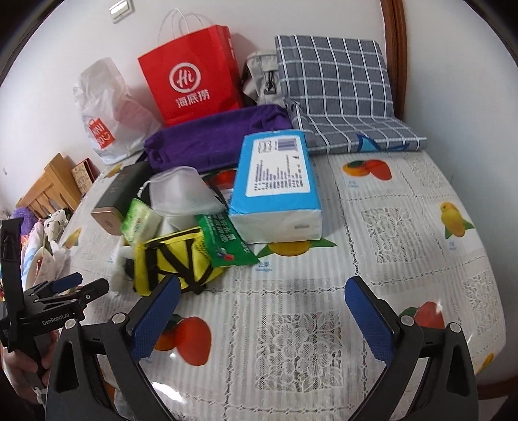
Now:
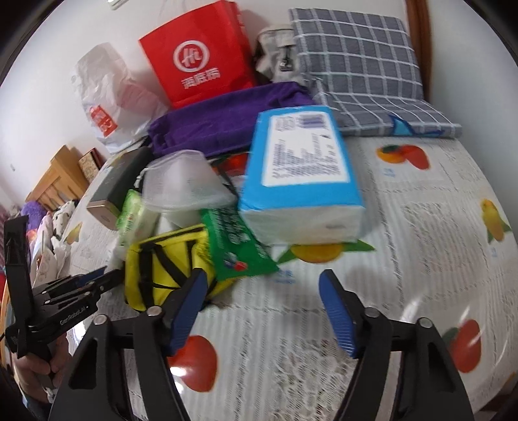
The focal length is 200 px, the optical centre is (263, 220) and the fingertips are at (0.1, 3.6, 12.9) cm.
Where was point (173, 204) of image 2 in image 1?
[174, 210]
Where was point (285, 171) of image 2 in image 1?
[263, 185]
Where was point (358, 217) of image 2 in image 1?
[319, 219]
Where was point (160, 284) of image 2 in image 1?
[165, 273]
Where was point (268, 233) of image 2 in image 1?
[250, 232]
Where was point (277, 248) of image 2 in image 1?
[257, 245]
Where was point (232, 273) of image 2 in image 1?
[223, 262]
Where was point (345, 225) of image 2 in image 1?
[310, 225]
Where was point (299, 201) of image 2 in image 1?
[273, 207]
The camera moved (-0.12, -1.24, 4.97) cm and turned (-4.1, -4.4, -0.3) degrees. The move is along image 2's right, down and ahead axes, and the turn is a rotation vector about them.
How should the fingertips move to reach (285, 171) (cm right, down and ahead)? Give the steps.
Same point in image 1: (263, 185)
Lens distortion: small
Without the rotation = (263, 185) rotated by (4.1, 4.4, 0.3) degrees = (279, 170)
Shift in x = 279 - 285 = -6 px, too small to triangulate
Estimated depth: about 15.1 cm
Right of the camera = (x - centre x) * depth / focal length = (285 - 263) * 15.1 / 200 = 1.7 cm
Down from the camera = (y - centre y) * depth / focal length = (171 - 220) * 15.1 / 200 = -3.7 cm
Offset = (right, down, depth) - fingertips = (1.7, -3.7, 15.1) - (0.1, 3.6, 12.9) = (1.6, -7.3, 2.2) cm
If I closed now, would that point be between the fingertips? no
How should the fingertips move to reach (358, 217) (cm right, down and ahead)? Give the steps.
Same point in image 1: (319, 219)
Lens distortion: too large to triangulate
Estimated depth: about 13.4 cm
Right of the camera: about 6.9 cm
Down from the camera: about -0.2 cm
Offset = (right, down, depth) - fingertips = (6.9, -0.2, 13.4) - (0.1, 3.6, 12.9) = (6.8, -3.8, 0.5) cm
If I closed now, would that point be between the fingertips? no
